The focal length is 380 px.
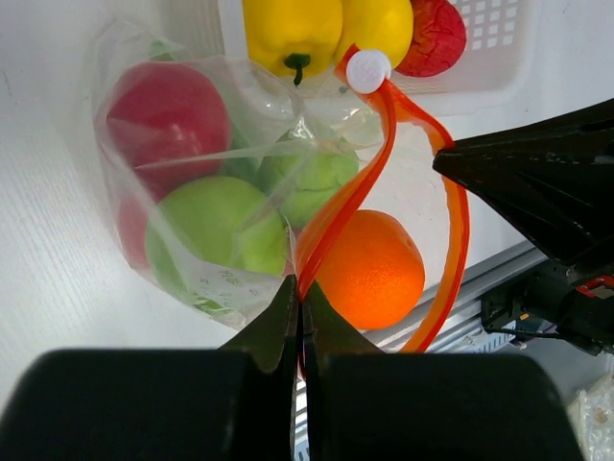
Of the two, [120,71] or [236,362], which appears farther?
[120,71]

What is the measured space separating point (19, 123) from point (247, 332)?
0.911 feet

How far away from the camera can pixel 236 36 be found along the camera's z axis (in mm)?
213

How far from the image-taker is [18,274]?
0.287 meters

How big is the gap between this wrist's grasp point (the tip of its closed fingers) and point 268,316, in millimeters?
52

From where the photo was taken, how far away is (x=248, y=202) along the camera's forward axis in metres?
0.210

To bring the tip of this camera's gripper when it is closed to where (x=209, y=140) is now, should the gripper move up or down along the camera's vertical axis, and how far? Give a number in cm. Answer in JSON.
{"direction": "up", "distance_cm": 7.1}

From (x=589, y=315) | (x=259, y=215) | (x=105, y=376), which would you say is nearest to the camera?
(x=105, y=376)

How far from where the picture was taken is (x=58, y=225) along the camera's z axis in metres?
0.289

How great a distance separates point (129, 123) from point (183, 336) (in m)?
0.225

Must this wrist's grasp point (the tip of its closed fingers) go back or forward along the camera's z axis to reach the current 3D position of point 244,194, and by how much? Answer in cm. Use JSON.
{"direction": "forward", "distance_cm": 6.2}

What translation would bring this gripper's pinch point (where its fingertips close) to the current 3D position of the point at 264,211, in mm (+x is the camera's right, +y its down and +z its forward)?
(-23, -32, 62)

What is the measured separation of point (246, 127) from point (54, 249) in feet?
0.637

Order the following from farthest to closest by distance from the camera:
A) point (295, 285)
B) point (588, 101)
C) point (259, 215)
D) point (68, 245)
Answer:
1. point (588, 101)
2. point (68, 245)
3. point (259, 215)
4. point (295, 285)

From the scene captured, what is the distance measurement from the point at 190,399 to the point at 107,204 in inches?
12.29

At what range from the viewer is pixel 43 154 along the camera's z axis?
273 mm

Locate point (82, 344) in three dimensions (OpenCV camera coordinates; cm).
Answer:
(-19.6, 9.6, 32.2)

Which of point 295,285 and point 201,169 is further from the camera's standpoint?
point 201,169

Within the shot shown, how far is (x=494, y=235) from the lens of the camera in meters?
0.515

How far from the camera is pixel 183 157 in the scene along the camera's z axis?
0.208 metres

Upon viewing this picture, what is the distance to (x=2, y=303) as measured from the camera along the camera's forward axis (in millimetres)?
288

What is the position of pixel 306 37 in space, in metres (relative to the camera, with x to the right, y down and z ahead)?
(-0.001, -0.136, 0.259)

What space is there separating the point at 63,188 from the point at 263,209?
0.586ft

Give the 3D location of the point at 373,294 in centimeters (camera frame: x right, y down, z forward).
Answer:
(3.9, 3.6, 22.6)

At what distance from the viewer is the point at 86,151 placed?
0.930 ft

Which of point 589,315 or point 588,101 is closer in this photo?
point 589,315

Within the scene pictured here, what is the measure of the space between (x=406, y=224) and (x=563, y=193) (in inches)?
11.08
